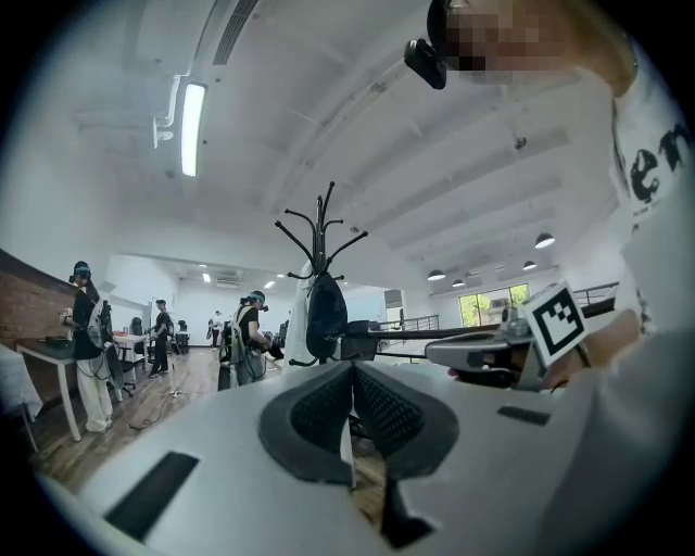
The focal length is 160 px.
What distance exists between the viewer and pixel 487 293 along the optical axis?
5.429 m

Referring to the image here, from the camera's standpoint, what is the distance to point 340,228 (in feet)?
13.946

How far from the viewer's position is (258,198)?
2721 mm

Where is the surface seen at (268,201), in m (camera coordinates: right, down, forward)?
(-1.558, -1.497, 2.854)

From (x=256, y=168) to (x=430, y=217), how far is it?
4059 millimetres

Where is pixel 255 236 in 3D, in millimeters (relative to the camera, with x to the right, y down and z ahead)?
(-1887, -848, 3026)

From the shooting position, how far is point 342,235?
4.358m

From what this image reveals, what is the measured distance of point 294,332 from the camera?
72.5cm

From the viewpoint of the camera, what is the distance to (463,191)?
9.822ft

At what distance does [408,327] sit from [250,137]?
6.474 meters

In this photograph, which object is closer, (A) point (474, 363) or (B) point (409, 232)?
(A) point (474, 363)

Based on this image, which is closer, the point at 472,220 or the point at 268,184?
the point at 268,184

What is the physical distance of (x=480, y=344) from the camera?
0.147 m

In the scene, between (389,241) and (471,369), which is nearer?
(471,369)

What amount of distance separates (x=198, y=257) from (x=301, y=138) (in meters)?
2.555

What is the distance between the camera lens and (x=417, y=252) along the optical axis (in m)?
5.530

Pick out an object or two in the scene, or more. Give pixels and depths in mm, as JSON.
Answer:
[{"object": "bag", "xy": [326, 315], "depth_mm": 506}]

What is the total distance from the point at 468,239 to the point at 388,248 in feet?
9.073
